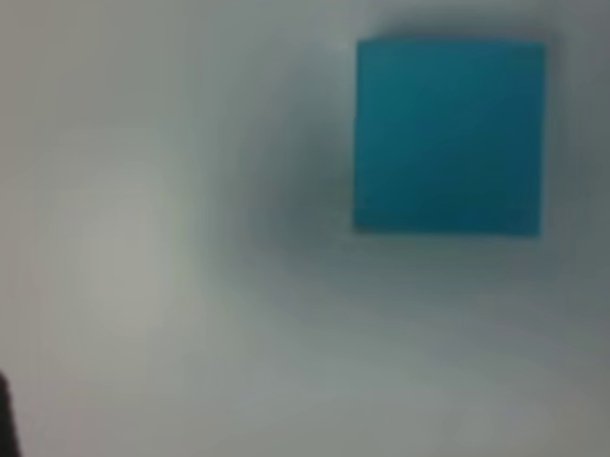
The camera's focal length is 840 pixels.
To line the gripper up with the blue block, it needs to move 2 cm to the right.
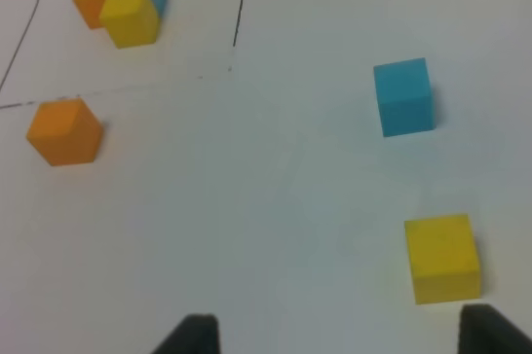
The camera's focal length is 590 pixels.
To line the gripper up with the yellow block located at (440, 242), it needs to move 8 cm to the right.
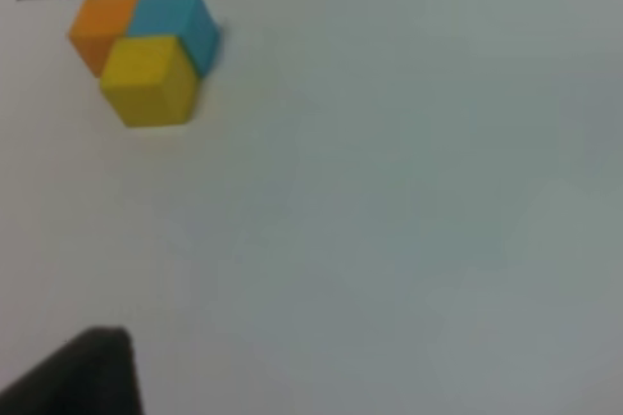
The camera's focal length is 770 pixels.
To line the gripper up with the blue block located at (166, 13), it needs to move 14 cm to the left.
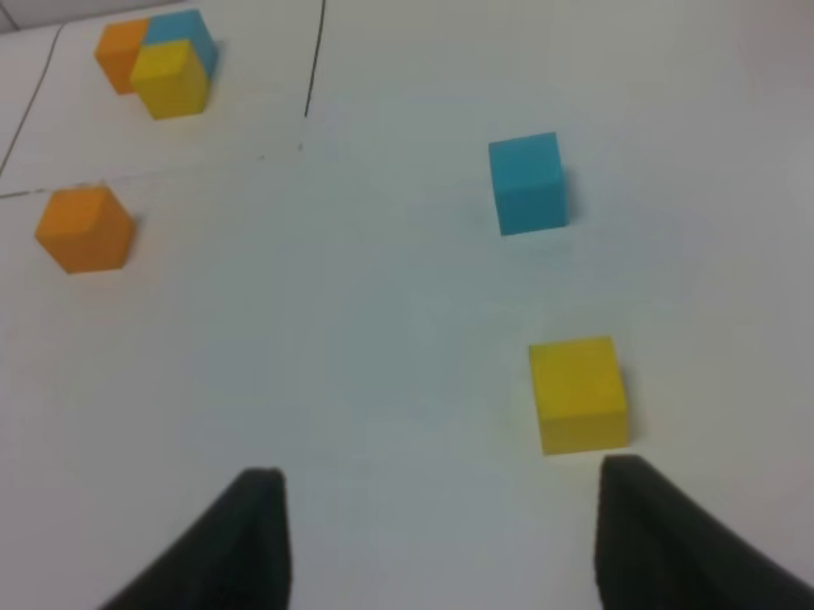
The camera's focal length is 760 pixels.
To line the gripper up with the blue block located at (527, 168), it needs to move 7 cm to the right.
